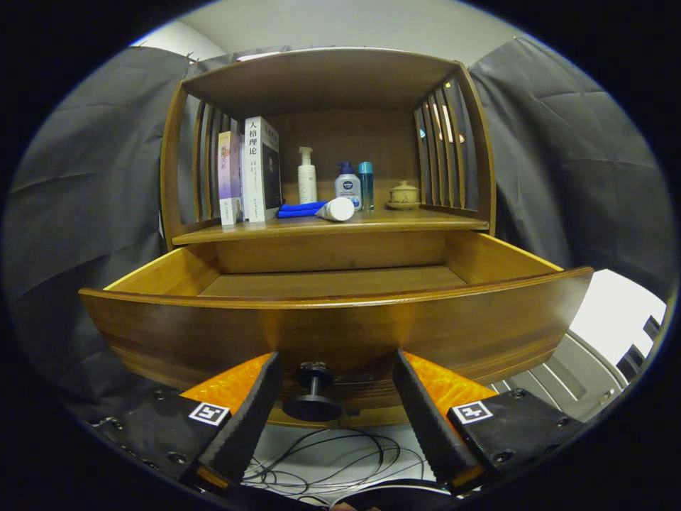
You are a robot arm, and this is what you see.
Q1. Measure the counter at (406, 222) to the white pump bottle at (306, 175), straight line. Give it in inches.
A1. 12.4 inches

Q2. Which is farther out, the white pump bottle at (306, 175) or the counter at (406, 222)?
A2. the white pump bottle

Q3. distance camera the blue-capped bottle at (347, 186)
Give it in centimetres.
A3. 52.1 centimetres

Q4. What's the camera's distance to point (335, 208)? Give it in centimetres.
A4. 33.0 centimetres

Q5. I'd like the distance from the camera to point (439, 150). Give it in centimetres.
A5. 46.0 centimetres

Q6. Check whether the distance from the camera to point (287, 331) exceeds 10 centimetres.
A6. yes

